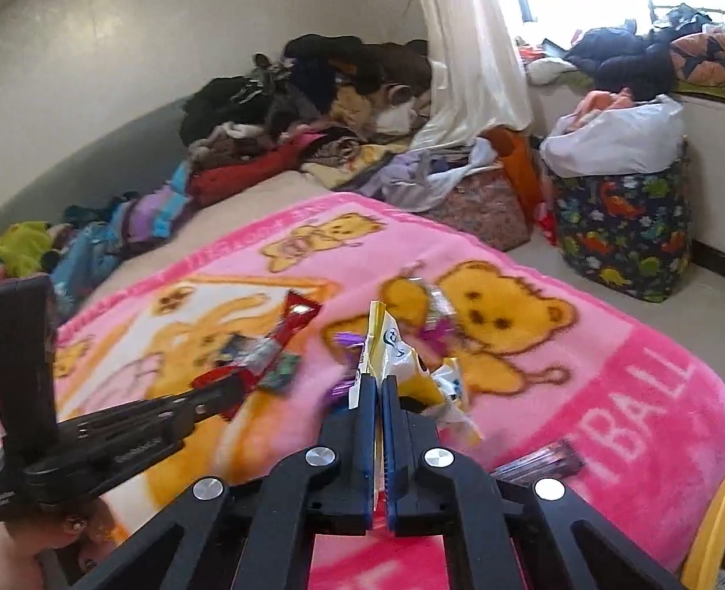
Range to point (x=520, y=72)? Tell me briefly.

About 4.1 ft from the camera.

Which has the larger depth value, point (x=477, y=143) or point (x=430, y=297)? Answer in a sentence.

Point (x=477, y=143) is the farther one.

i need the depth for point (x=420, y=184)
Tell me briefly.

Close to 4.1 ft.

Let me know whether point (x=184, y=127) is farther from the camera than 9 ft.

No.

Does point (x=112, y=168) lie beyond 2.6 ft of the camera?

Yes.

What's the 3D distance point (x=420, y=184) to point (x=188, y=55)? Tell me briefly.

Estimated: 5.9 ft.

